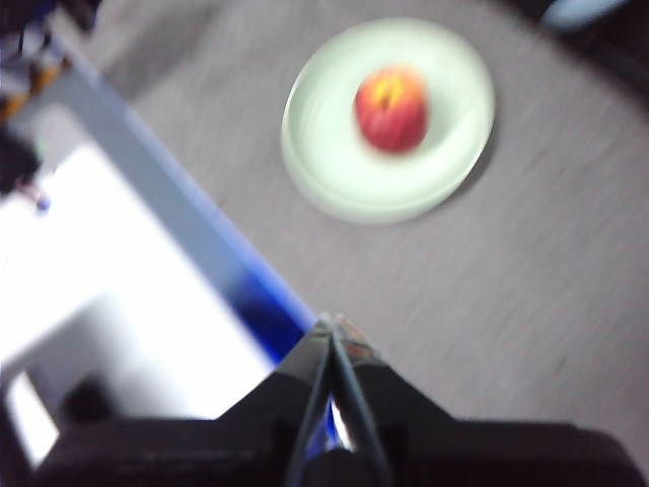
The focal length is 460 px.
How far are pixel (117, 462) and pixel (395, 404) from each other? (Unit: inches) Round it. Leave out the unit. 2
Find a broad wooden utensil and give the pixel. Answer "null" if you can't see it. null
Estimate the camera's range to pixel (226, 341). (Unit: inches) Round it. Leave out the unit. 17
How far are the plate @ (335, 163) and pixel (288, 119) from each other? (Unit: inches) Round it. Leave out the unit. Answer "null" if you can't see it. 3
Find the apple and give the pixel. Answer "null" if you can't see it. (390, 108)
